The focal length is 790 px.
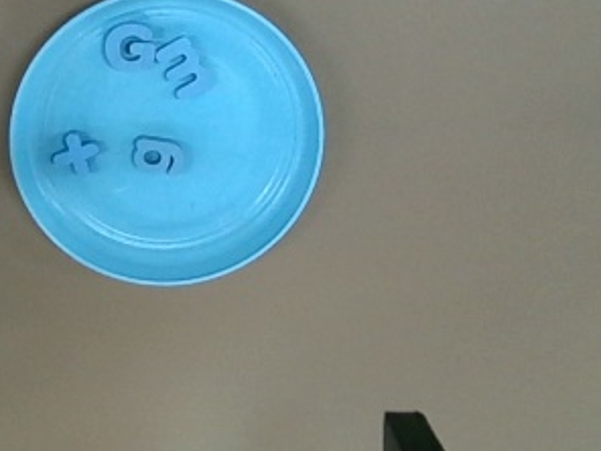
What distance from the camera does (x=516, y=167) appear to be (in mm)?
569

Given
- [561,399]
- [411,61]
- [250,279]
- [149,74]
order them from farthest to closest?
1. [561,399]
2. [250,279]
3. [411,61]
4. [149,74]

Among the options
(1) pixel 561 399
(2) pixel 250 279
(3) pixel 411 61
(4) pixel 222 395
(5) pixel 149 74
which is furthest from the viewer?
(1) pixel 561 399

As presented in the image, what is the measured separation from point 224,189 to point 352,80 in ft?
0.366

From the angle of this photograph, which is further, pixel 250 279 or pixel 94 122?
pixel 250 279

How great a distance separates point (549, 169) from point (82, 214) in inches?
12.82

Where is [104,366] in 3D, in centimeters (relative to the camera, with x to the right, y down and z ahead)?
(-14.3, 10.2, 57.1)

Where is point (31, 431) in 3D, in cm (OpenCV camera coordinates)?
(-20.0, 15.3, 58.2)

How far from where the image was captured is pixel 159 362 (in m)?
0.579

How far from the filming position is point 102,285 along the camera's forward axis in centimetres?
54.4

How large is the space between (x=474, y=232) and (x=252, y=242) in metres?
0.164

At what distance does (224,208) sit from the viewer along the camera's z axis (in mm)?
533

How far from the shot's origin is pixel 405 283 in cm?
59.1

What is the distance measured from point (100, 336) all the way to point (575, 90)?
37.1cm

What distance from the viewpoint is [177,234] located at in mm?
532

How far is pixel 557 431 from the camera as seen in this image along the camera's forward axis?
2.226 ft

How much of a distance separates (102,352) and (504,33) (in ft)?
1.163

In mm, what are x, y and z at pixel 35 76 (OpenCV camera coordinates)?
(-160, -90, 454)

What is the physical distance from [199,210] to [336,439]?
8.92 inches

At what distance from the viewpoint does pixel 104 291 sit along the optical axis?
546mm

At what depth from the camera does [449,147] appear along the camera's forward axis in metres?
0.552

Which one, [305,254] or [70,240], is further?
[305,254]

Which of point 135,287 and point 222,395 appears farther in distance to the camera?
point 222,395
